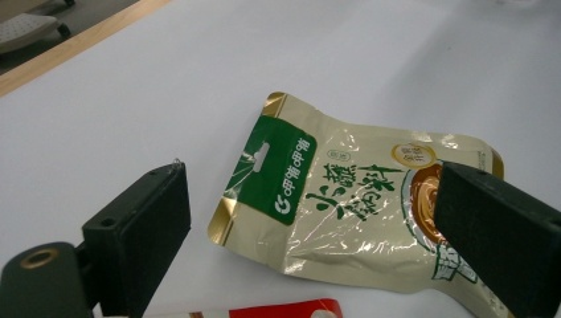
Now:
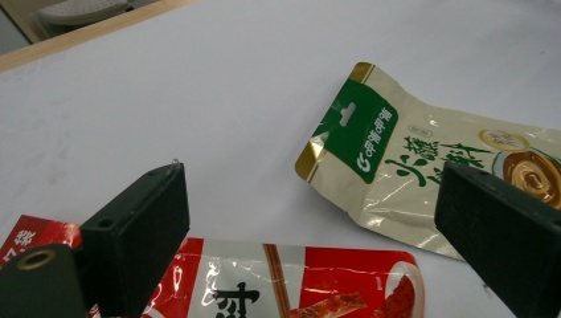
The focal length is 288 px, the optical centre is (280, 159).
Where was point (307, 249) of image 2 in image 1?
[230, 312]
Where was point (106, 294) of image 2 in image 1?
on the gripper
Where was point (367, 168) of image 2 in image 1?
[286, 210]
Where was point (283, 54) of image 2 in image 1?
[203, 88]
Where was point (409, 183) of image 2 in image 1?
[328, 217]
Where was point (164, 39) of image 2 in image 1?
[78, 86]
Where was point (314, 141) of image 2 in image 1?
[227, 195]
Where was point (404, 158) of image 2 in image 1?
[323, 189]
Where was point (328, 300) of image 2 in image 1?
out of view
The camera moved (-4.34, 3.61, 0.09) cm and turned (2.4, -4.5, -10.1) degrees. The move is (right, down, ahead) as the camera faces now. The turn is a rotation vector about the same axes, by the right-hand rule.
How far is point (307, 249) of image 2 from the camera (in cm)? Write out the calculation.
Match in image 1: (230, 312)
Lens distortion: small
Without the rotation = (230, 312) rotated by (-2.4, 4.5, 10.1) degrees = (225, 316)
Disparity in x = 225 - 307 = -82 px
Pixels from centre = 225 - 280 = -55 px
Depth = (focal length * move right - pixels from centre * move ahead) / disparity = (288 * (-4.34) - (-55) * 0.09) / (-82) = (-1249.92 - (-4.95)) / (-82) = -1244.97 / (-82) = 15.2 cm
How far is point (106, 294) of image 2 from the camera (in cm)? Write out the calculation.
Match in image 1: it moves with the camera, so can't triangulate
Depth by eye ≈ 6.3 cm
